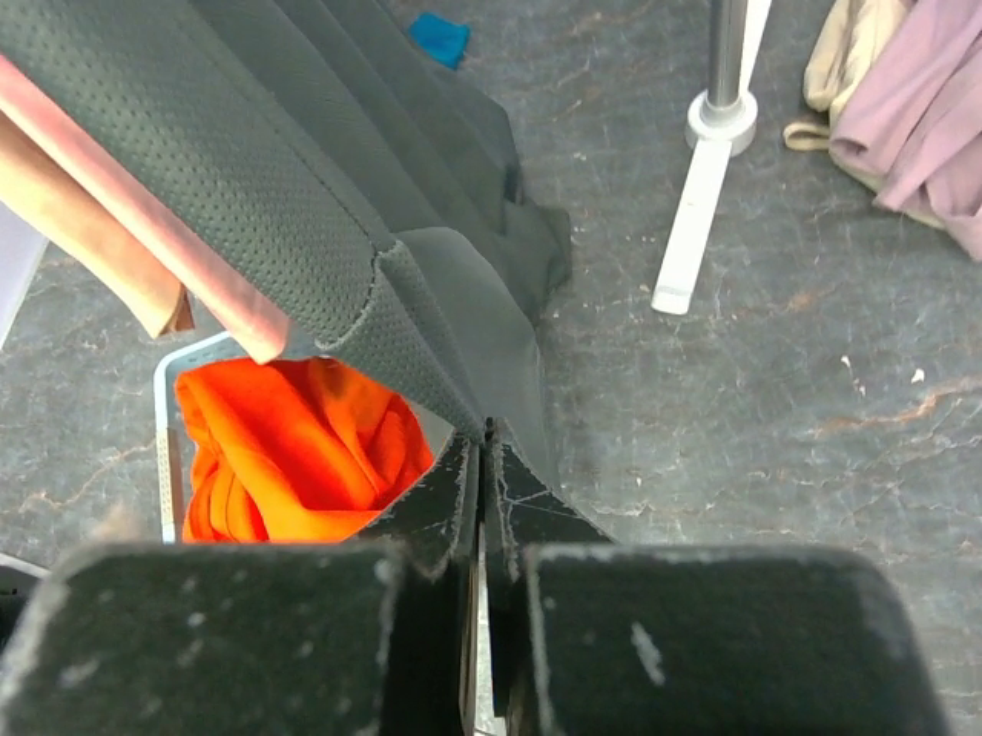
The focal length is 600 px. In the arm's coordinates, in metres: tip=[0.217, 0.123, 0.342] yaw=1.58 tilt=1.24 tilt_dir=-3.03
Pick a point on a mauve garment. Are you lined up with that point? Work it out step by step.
Mauve garment: at (909, 131)
Going straight down, the gripper lands at: (483, 437)
Gap right in the image ~ 0.235 m
Gap up in the image ~ 0.266 m
Image right, in the arm's axes = (cos(yaw), sin(yaw)) = (cos(1.58), sin(1.58)) = (-0.009, 1.000)
Image up, in the arm's axes = (-sin(yaw), cos(yaw)) = (-1.000, -0.009)
Move = gap right * image right + gap up * image up = 0.235 * (-0.009, 1.000) + 0.266 * (-1.000, -0.009) = (-0.268, 0.233) m
New position = tip + move = (0.217, 0.123) + (-0.268, 0.233) = (-0.051, 0.356) m
Distance to move = sqrt((-0.268)**2 + 0.233**2) = 0.355 m
Lined up (within 0.02 m)? 0.355 >= 0.02, so no
